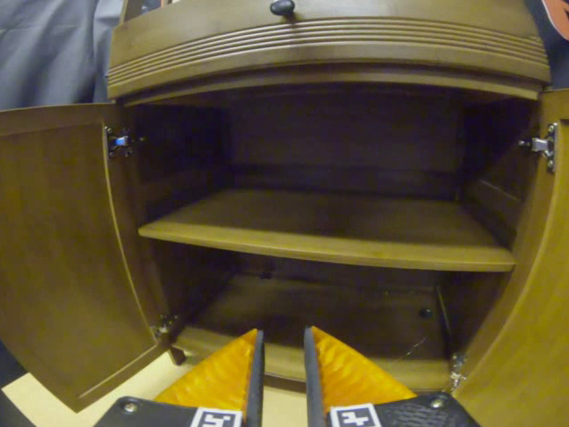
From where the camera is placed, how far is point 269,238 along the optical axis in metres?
0.39

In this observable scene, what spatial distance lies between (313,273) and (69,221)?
25.31 inches

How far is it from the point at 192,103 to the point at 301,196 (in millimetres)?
310

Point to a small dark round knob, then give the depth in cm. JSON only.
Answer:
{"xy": [282, 6], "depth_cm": 23.5}

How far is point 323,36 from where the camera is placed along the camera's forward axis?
0.822 ft

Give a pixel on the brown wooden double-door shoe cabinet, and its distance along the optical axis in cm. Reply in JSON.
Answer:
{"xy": [330, 235], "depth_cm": 39.3}

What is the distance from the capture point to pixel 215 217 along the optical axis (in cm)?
47.7

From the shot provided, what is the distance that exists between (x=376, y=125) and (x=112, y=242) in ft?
1.89

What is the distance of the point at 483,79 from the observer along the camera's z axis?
21.9 centimetres

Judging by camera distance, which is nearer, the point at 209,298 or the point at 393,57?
the point at 393,57

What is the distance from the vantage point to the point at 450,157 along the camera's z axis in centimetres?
55.8

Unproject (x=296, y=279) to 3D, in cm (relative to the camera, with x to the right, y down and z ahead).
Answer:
(3.4, 21.7, 81.6)

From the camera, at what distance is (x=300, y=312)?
2.168ft

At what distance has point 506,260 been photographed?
0.947ft

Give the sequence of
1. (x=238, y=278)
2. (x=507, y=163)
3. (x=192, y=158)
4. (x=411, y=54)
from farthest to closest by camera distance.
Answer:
(x=238, y=278) > (x=192, y=158) > (x=507, y=163) > (x=411, y=54)

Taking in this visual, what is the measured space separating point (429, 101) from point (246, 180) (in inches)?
19.09

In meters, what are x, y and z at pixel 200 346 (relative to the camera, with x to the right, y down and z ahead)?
(-0.172, 0.311, 0.517)

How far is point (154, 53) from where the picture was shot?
308 mm

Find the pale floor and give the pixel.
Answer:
(60, 420)

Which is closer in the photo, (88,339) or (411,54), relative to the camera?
(411,54)
